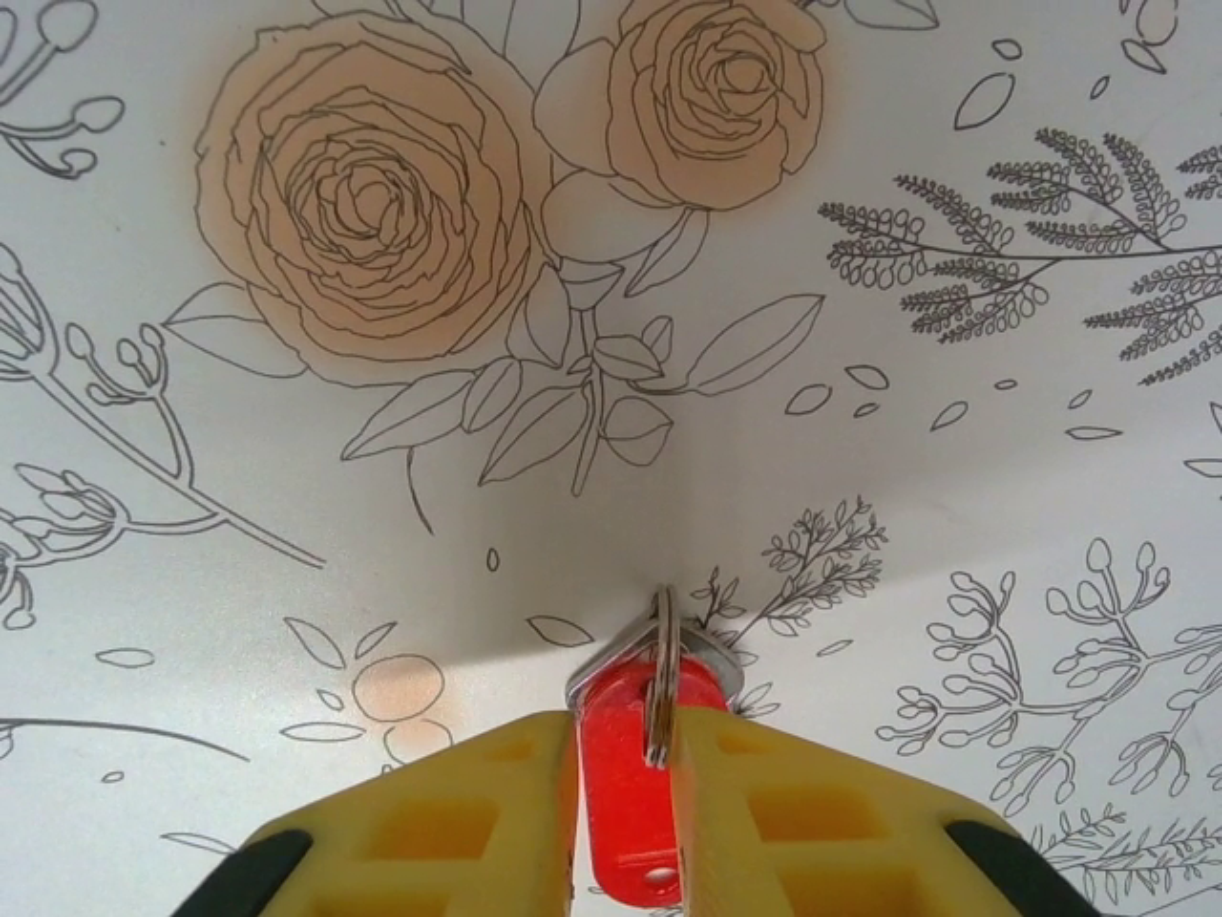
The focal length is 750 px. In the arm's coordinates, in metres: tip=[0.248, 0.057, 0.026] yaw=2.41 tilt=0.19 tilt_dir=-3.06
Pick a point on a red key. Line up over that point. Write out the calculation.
Red key: pixel (627, 803)
Spot straight below the gripper: (611, 678)
Gap right in the image ≈ 0.002 m
Gap up in the image ≈ -0.023 m
Image right, in the arm's axes = (cos(yaw), sin(yaw)) = (cos(2.41), sin(2.41)) = (-0.744, 0.668)
Image up, in the arm's axes = (-sin(yaw), cos(yaw)) = (-0.668, -0.744)
Move = gap right × image right + gap up × image up = 0.002 × (-0.744, 0.668) + (-0.023) × (-0.668, -0.744) = (0.014, 0.018) m
New position = tip + move = (0.248, 0.057) + (0.014, 0.018) = (0.262, 0.075) m
Length of the move = √(0.014² + 0.018²) = 0.023 m
Lined up to begin with (within 0.02 m)? 0.023 ≥ 0.02, so no
